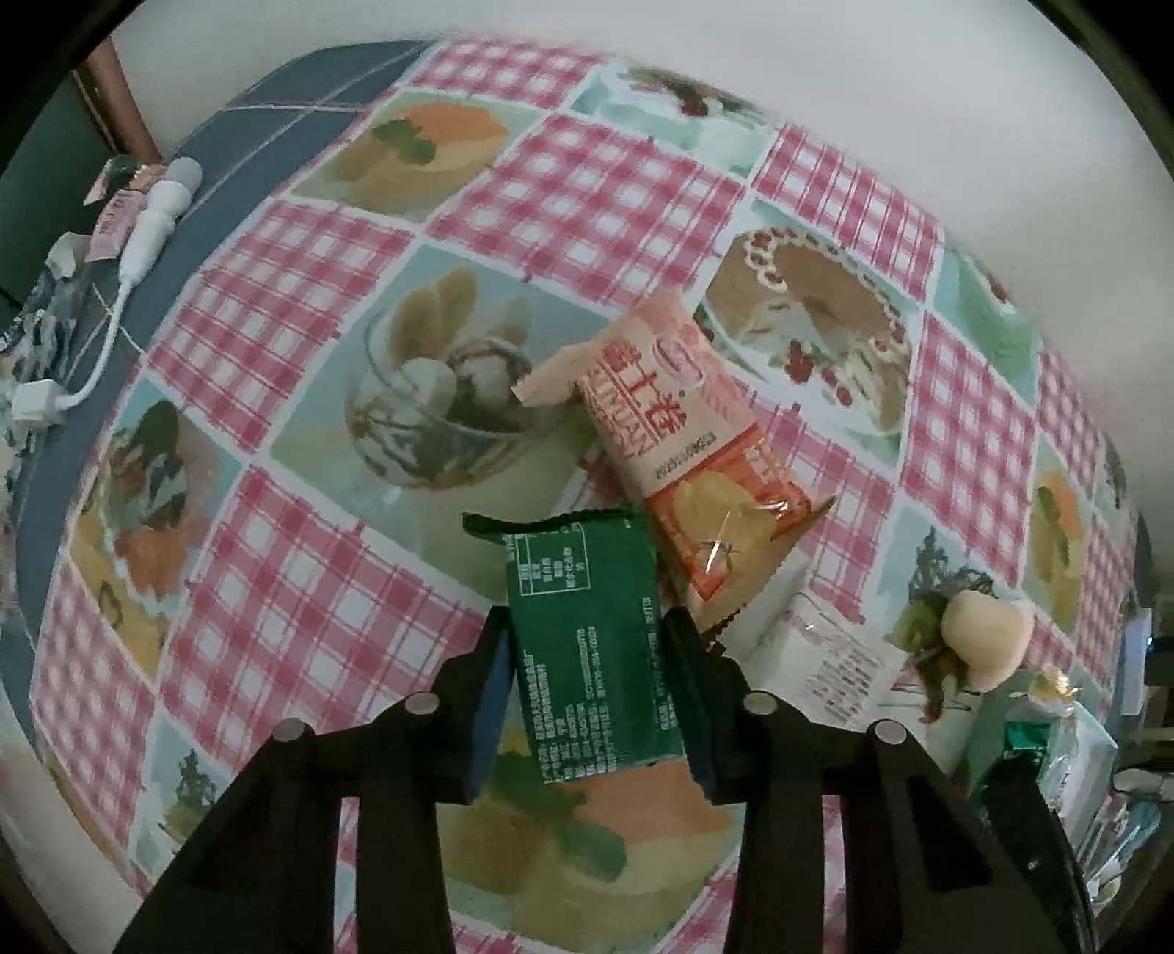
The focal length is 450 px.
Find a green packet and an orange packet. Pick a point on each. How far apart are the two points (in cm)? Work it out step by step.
Green packet: at (580, 574), depth ~ 11.7 cm
Orange packet: at (687, 442), depth ~ 12.6 cm
Difference across the image ~ 4.7 cm
Depth difference = 12.6 - 11.7 = 0.9 cm
Total distance = sqrt(difference across the image**2 + depth difference**2) = sqrt(4.7**2 + 0.9**2) = 4.8 cm
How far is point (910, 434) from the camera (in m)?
0.175
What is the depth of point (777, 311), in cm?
18.0
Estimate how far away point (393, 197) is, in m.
0.178
